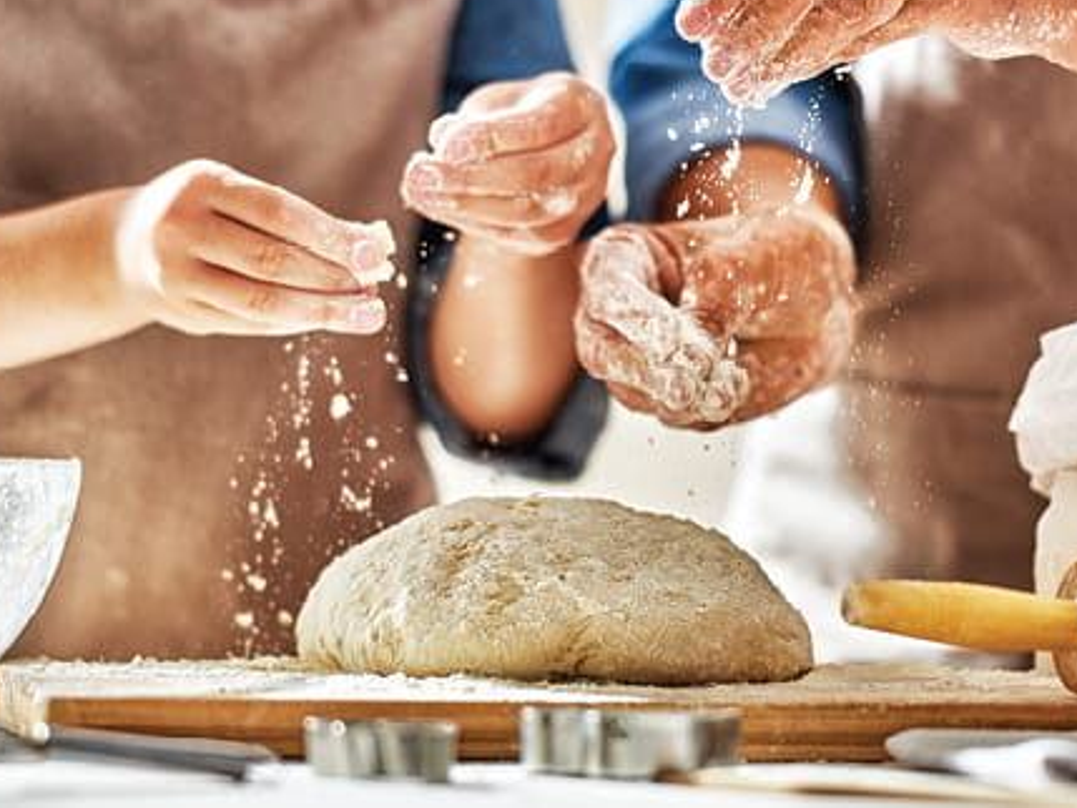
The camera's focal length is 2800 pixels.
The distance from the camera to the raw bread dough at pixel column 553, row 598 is 1.240 metres.
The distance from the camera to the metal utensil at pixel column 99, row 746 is 1.041 metres.
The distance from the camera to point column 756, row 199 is 1.584 metres.
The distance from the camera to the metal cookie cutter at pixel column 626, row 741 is 1.039 metres.
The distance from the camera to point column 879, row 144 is 1.716 metres.
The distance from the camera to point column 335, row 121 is 1.736 metres.
